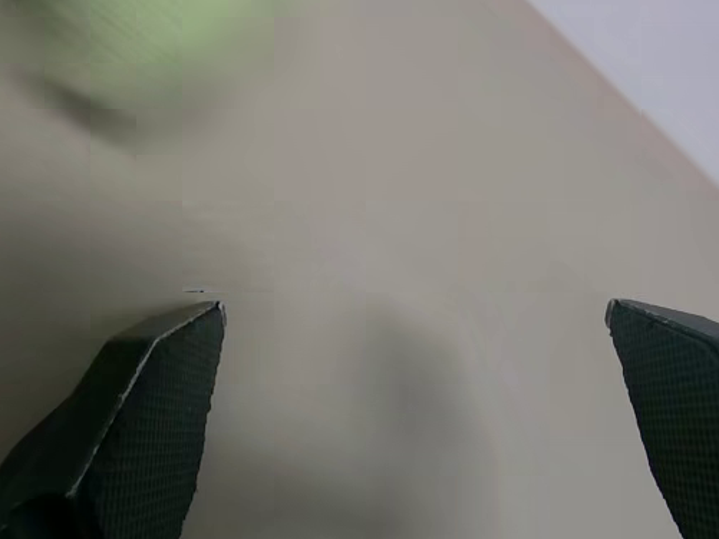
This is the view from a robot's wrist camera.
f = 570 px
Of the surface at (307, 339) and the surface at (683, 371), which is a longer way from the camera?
surface at (307, 339)
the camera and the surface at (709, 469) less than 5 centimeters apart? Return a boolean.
false
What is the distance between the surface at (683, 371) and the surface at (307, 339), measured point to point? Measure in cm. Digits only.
6.8
